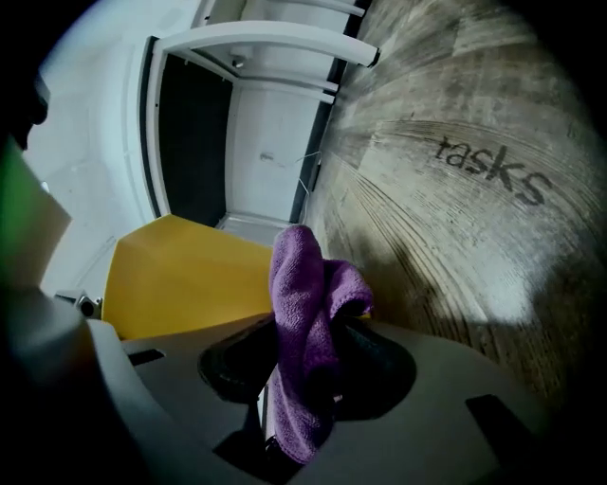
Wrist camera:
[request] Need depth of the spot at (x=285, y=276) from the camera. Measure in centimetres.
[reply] About 9.5 cm
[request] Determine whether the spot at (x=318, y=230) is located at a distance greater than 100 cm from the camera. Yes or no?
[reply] No
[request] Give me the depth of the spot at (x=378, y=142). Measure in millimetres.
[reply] About 195 mm
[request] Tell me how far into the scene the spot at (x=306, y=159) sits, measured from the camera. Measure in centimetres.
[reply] About 101.7 cm
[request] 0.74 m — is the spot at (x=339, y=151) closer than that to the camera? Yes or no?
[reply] Yes
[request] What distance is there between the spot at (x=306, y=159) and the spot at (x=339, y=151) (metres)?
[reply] About 0.688 m
